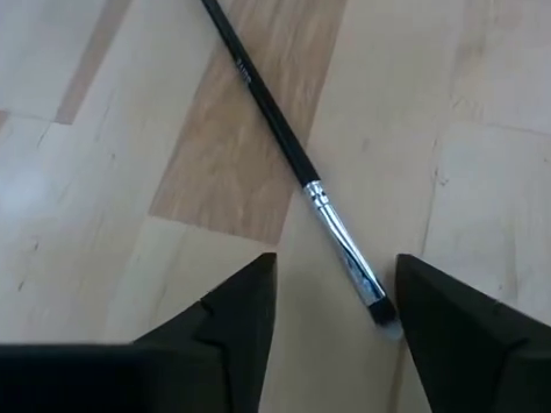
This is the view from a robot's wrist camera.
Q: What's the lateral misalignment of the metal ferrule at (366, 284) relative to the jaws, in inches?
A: right: 0.3 inches
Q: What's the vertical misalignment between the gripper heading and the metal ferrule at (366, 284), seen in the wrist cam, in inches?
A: down: 0.2 inches
